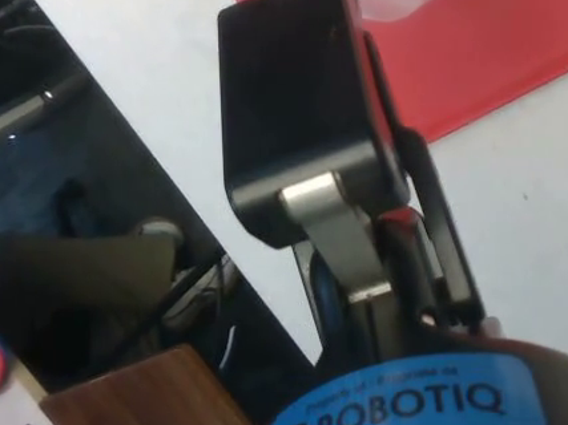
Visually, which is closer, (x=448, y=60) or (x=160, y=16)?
(x=448, y=60)

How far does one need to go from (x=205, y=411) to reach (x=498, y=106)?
60.1cm

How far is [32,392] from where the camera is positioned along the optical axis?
4.091 feet

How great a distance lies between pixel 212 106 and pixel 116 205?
4.769 feet

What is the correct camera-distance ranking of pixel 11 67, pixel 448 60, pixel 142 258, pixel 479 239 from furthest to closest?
pixel 142 258 > pixel 11 67 > pixel 479 239 > pixel 448 60

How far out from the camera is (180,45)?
0.654 metres

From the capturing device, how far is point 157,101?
2.292ft

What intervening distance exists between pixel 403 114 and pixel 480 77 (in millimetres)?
64

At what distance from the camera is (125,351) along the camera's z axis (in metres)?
1.372

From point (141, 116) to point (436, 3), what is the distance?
29.9cm

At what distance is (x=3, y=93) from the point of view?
166.1cm

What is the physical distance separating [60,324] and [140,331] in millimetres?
407

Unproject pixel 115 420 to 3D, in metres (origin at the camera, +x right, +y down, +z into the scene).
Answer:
(-0.233, 0.288, 1.111)

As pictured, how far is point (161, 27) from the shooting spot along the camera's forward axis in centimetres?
65.3

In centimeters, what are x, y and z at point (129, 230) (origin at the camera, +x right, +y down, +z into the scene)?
(-40.2, 4.7, 210.0)

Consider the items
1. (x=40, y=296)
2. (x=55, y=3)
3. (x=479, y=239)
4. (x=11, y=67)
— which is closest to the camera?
(x=479, y=239)

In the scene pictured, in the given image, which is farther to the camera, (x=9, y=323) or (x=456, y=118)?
(x=9, y=323)

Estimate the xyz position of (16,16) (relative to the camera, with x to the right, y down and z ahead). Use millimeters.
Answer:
(-487, -357, 1494)

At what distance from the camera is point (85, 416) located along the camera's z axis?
114.7cm

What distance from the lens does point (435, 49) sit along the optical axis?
54.2 cm

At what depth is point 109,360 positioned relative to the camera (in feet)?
4.381

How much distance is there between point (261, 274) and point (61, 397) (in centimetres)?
54.6

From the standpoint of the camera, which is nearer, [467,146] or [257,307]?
[467,146]
